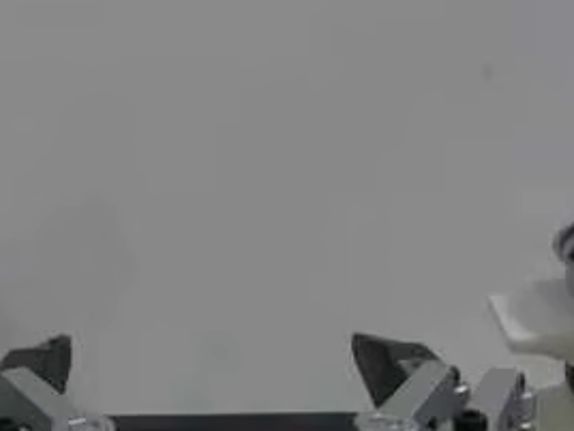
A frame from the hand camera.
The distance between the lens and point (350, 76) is 26in.
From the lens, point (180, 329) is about 27in away.
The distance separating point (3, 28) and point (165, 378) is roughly 15in.
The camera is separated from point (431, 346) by 28in.
